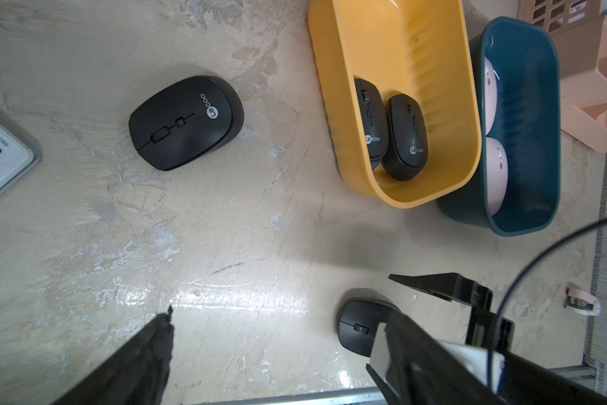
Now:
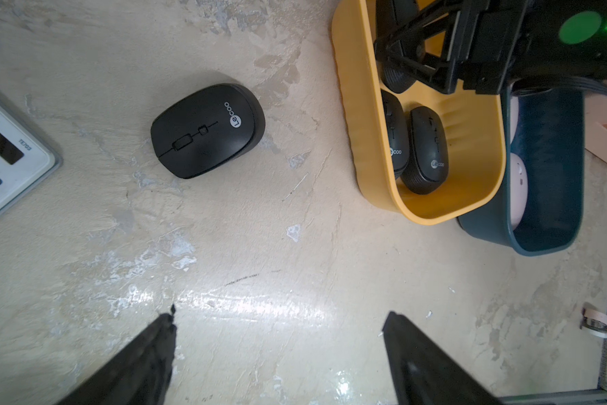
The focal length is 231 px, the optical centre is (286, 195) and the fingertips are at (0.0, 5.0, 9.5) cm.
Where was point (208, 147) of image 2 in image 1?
[186, 139]
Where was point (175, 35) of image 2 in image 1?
[151, 29]
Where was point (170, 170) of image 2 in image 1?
[149, 162]
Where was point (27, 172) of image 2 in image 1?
[6, 167]
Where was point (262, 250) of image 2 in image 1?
[246, 239]
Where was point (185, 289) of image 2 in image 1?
[170, 279]
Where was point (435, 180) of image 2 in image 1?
[415, 166]
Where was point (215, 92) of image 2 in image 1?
[191, 84]
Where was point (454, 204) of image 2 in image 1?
[432, 188]
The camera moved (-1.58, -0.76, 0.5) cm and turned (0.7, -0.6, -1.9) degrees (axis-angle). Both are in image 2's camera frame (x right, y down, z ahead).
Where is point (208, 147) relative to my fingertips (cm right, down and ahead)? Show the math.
In image 1: (186, 139)
Lens distortion: small
Without the rotation = (186, 139) rotated by (-0.7, 0.6, 1.9) degrees = (191, 139)
Disparity in x = 191 - 208 = -17 px
Pixels from centre = 191 - 286 = -95 px
Depth = (focal length × move right - pixels from centre × move ahead) / disparity = (231 × (-1.58) - (-95) × 0.5) / (-17) = (-364.98 - (-47.5)) / (-17) = -317.48 / (-17) = 18.7 cm
Right of the camera ≈ -6.3 cm
Down from the camera ≈ -3.6 cm
Offset = (right, down, depth) - fingertips = (-6.3, -3.6, 18.7) - (0.0, 5.0, 9.5) = (-6.3, -8.6, 9.2) cm
Would closing now pinch that exact spot? no
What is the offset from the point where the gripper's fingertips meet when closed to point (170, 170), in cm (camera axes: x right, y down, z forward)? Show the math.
In image 1: (149, 162)
Lens distortion: small
Without the rotation = (149, 162) rotated by (-0.7, 0.6, 1.9) degrees = (154, 161)
Disparity in x = 154 - 170 = -16 px
Pixels from centre = 154 - 286 = -132 px
Depth = (focal length × move right - pixels from centre × move ahead) / disparity = (231 × (-1.58) - (-132) × 0.5) / (-16) = (-364.98 - (-66)) / (-16) = -298.98 / (-16) = 18.7 cm
Right of the camera = (x - centre x) × depth / focal length = (170 - 286) × 18.7 / 231 = -9.4 cm
Down from the camera = (y - centre y) × depth / focal length = (170 - 195) × 18.7 / 231 = -2.0 cm
Offset = (right, down, depth) - fingertips = (-9.4, -2.0, 18.7) - (0.0, 5.0, 9.5) = (-9.4, -7.0, 9.2) cm
Would closing now pinch that exact spot? no
